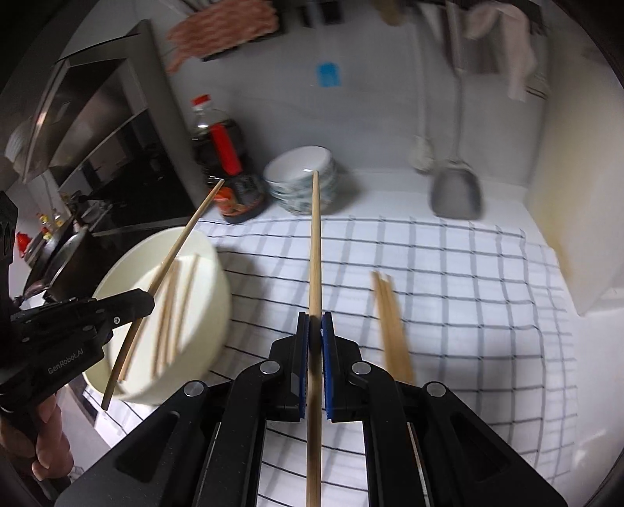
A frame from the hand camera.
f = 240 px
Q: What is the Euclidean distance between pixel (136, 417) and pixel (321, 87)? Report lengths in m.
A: About 0.586 m
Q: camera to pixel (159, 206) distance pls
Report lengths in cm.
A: About 51.5 cm
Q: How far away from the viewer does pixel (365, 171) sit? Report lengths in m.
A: About 0.430 m
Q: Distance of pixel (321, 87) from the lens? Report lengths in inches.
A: About 12.7 in
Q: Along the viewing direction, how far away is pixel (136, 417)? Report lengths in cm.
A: About 21.6 cm
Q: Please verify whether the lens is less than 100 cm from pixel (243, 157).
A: Yes
